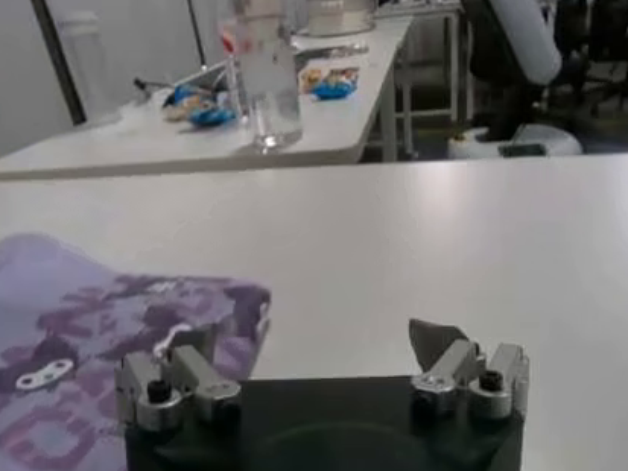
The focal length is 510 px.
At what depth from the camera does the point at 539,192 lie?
0.44 m

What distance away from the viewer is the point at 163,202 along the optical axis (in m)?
0.54

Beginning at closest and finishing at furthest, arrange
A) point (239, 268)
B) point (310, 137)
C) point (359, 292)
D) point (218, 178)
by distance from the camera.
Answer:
point (359, 292)
point (239, 268)
point (218, 178)
point (310, 137)

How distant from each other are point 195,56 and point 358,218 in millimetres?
2877

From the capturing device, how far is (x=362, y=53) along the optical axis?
4.722 feet

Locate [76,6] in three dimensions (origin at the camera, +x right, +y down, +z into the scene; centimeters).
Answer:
(-94.8, -91.3, 206.8)

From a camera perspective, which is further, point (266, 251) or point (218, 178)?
point (218, 178)

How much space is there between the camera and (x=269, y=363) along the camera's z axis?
283 mm

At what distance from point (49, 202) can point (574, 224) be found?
0.54 m

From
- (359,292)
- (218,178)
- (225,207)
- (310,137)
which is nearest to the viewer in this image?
(359,292)

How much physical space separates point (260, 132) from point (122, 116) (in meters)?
0.49

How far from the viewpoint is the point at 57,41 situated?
6.400 ft

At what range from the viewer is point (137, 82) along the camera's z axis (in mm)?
1132

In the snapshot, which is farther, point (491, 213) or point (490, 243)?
point (491, 213)

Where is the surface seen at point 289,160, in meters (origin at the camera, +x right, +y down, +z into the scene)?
(-0.030, -0.094, 0.641)

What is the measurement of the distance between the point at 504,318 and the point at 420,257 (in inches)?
3.51

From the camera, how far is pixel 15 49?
71.07 inches

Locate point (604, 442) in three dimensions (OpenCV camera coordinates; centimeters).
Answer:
(12.3, 8.8, 20.6)

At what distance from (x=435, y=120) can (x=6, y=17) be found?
274.4cm

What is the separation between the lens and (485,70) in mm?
2809

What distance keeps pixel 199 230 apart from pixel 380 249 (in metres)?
0.17

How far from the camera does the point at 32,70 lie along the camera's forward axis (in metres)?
1.87

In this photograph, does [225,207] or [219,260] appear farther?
[225,207]
